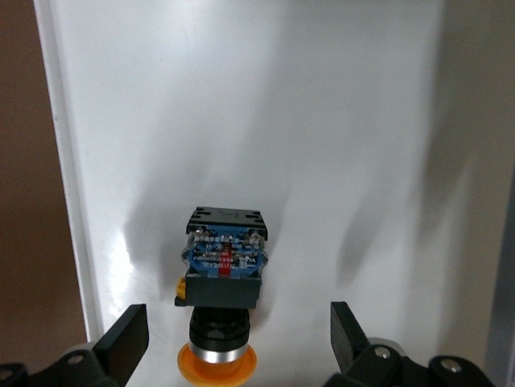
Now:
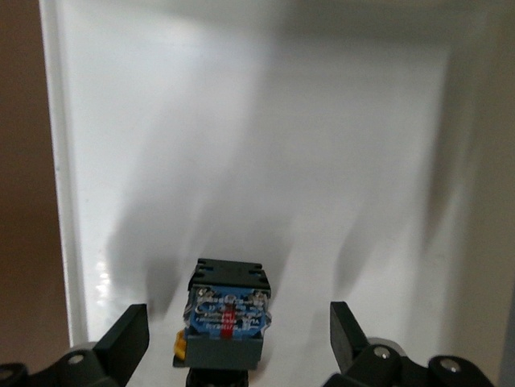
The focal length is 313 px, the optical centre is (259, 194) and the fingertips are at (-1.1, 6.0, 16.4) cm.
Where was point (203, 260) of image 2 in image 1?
[201, 207]
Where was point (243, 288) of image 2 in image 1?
[238, 226]
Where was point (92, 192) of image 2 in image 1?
[92, 142]
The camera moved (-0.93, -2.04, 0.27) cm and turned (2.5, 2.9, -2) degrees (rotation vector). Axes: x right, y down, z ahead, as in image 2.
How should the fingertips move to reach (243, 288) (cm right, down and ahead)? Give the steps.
Match in image 1: (238, 226)
Lens distortion: small
Without the rotation = (238, 226) rotated by (-2.5, -2.9, 2) degrees = (221, 239)
Shift in y = 239 - 288 = -49 px
Pixels from centre = 239 - 194 = 45 px
Depth = (focal length * move down - pixels from centre * move ahead) / shift = (313 * (-2.04) - 45 * 0.27) / (-49) = (-638.52 - 12.15) / (-49) = -650.67 / (-49) = 13.3 cm
Right of the camera = (x - centre x) * depth / focal length = (243 - 259) * 13.3 / 313 = -0.7 cm
Down from the camera = (y - centre y) * depth / focal length = (288 - 194) * 13.3 / 313 = 4.0 cm
Offset = (right, down, depth) - fingertips = (-0.7, 4.0, 13.3) - (-1.1, 6.0, 16.4) = (0.4, -2.0, -3.1) cm
Is that point where the fingertips would close? no
